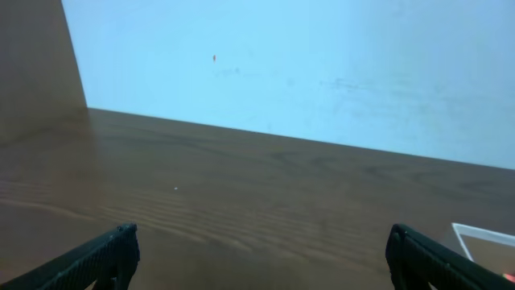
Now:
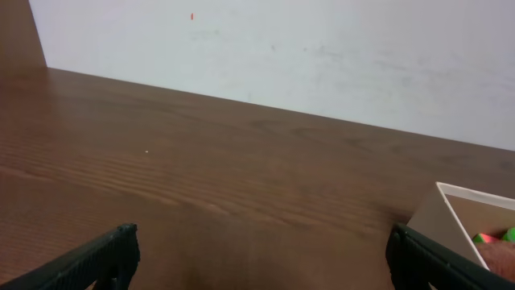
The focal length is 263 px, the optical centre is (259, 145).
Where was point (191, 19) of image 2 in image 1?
[214, 59]
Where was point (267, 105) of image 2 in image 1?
[287, 136]
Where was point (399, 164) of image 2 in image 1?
[420, 194]
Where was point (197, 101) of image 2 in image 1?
[220, 134]
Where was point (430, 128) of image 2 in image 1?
[453, 153]
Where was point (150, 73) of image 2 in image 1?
[177, 109]
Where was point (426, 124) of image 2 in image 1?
[449, 149]
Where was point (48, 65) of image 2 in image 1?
[88, 106]
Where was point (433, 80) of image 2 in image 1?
[452, 107]
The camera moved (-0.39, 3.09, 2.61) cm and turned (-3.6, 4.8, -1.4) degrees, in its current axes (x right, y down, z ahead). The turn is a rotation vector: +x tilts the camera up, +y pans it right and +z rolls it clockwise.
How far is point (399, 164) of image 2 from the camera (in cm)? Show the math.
Same point in image 1: (420, 194)
Lens distortion: small
Without the rotation = (420, 194) rotated by (3.6, -4.8, 1.4) degrees = (389, 179)
Shift in y = 179 − 164 = 15 px
Pixels from centre = 179 − 145 = 34 px
Depth = (focal length × move down − pixels from centre × move ahead) / shift = (263 × 3.09 − 34 × 2.61) / 15 = (812.67 − 88.74) / 15 = 723.93 / 15 = 48.3 cm
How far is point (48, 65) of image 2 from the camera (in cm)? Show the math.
Same point in image 1: (88, 106)
Lens distortion: small
Without the rotation = (88, 106) rotated by (3.6, -4.8, 1.4) degrees = (54, 81)
Shift in y = 81 − 65 = 16 px
Pixels from centre = 81 − 145 = -64 px
Depth = (focal length × move down − pixels from centre × move ahead) / shift = (263 × 3.09 − (-64) × 2.61) / 16 = (812.67 − (-167.04)) / 16 = 979.71 / 16 = 61.2 cm
